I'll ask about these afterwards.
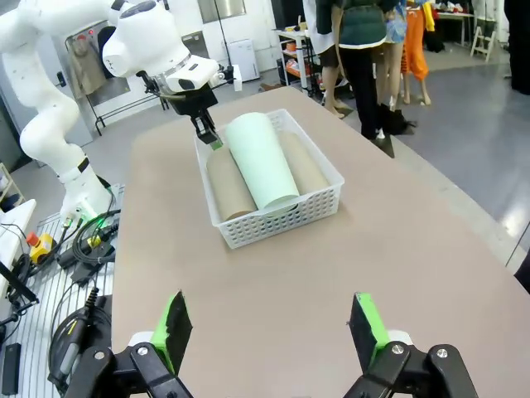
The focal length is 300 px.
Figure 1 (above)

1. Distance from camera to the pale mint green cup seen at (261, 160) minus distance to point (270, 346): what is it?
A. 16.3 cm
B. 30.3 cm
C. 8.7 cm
C. 8.7 cm
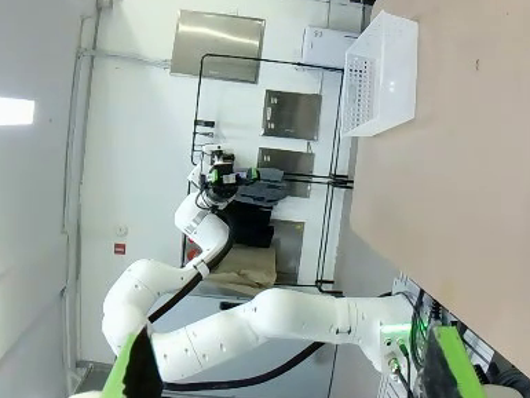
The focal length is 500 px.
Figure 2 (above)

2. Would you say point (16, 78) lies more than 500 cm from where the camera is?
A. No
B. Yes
A. No
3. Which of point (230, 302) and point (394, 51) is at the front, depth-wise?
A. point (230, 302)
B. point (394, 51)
B. point (394, 51)
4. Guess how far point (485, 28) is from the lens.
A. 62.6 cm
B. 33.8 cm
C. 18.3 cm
A. 62.6 cm
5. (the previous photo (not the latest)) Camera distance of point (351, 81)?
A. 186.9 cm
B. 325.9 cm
A. 186.9 cm
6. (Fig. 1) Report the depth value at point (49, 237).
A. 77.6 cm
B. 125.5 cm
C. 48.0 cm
A. 77.6 cm
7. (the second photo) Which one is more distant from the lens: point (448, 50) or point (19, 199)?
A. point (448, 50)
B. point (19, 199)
B. point (19, 199)
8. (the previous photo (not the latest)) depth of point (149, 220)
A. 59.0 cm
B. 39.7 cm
A. 59.0 cm
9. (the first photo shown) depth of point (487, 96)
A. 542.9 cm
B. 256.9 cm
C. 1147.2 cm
B. 256.9 cm
